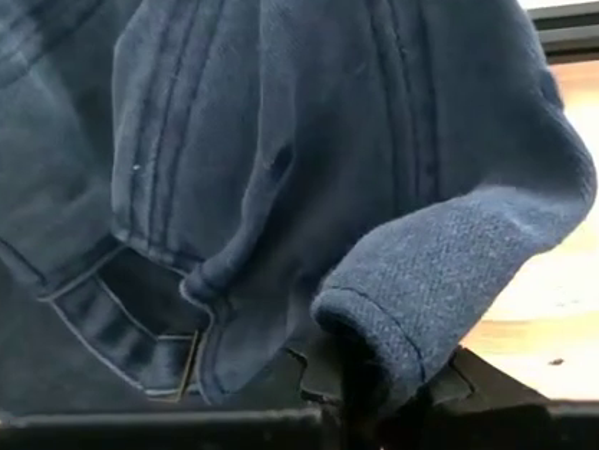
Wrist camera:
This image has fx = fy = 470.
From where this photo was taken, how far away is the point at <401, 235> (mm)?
The depth is 86 mm.
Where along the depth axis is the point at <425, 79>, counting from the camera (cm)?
11.9 cm, roughly.
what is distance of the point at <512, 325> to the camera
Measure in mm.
The depth is 207 mm.
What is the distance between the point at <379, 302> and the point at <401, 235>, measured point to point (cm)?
Just about 1.6 cm.
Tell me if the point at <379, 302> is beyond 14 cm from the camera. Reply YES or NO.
NO
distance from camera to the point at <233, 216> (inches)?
Maybe 6.2 in.
